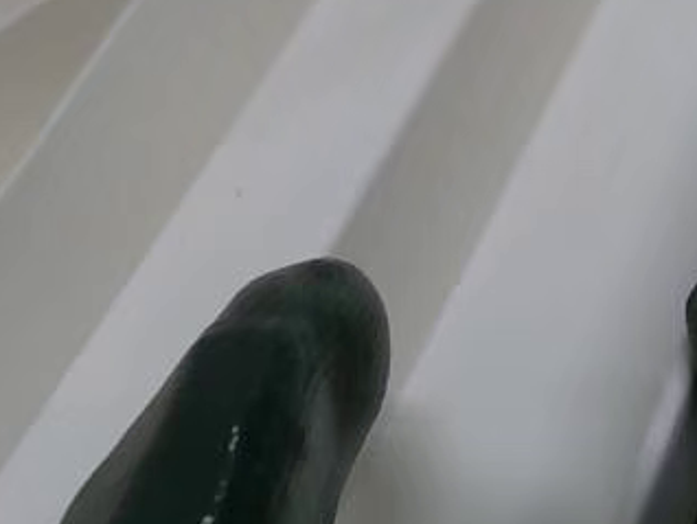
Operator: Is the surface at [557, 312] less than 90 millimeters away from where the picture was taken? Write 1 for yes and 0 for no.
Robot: 0
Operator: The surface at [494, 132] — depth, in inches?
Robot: 5.7 inches
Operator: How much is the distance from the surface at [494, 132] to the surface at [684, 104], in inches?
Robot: 1.2 inches
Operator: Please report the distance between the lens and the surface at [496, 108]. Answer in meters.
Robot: 0.146 meters
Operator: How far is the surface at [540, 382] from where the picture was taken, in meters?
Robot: 0.118 meters
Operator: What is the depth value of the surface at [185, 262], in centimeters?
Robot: 16.3 centimeters
